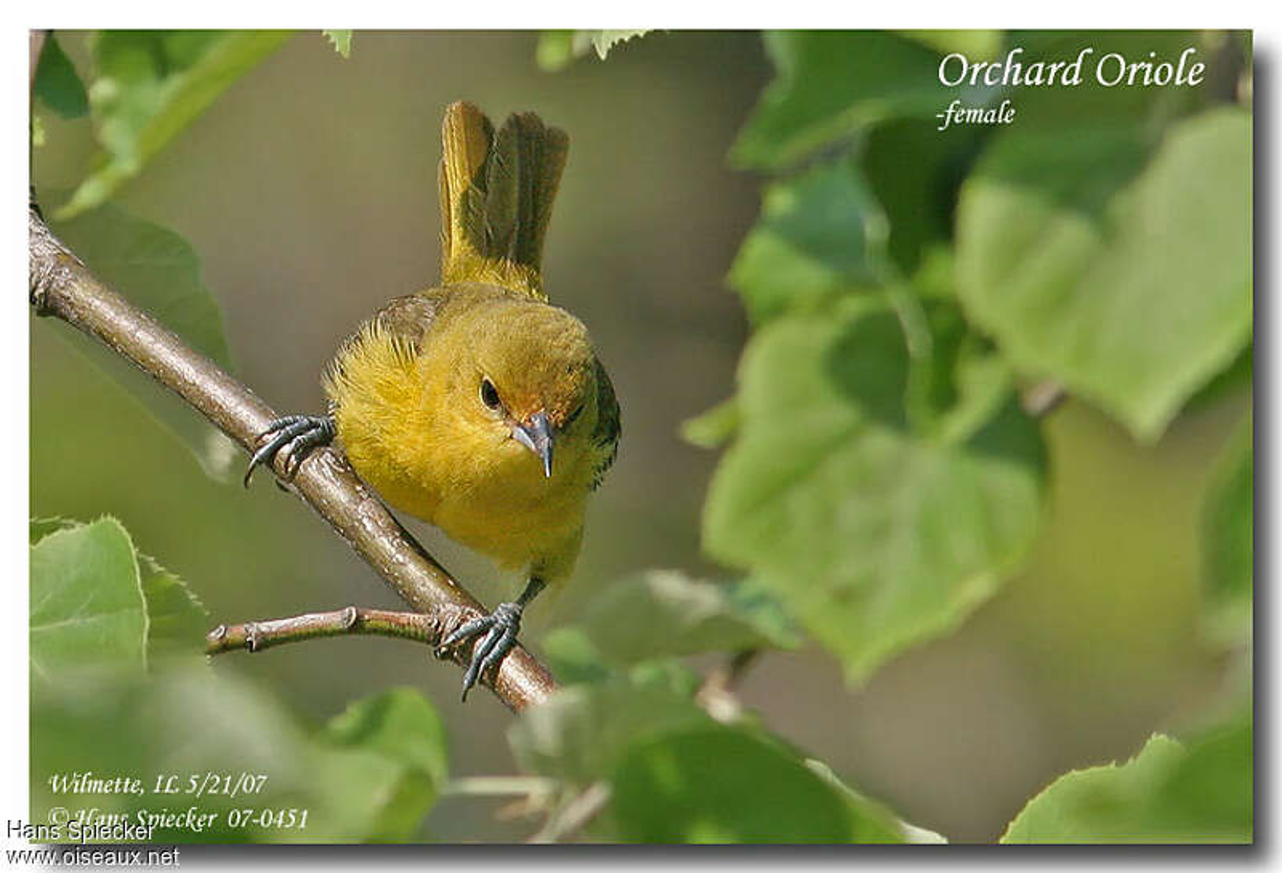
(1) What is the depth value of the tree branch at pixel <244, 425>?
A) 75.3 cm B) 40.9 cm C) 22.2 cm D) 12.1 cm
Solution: B)
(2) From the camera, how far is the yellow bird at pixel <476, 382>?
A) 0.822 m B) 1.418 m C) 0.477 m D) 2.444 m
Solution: C)
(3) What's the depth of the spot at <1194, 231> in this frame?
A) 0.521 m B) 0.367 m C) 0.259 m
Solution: C)
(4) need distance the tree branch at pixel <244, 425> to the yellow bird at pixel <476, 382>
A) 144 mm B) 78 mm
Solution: B)
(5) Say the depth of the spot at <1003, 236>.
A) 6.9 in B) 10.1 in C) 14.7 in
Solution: B)
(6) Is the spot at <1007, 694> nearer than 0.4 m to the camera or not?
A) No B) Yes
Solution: A)
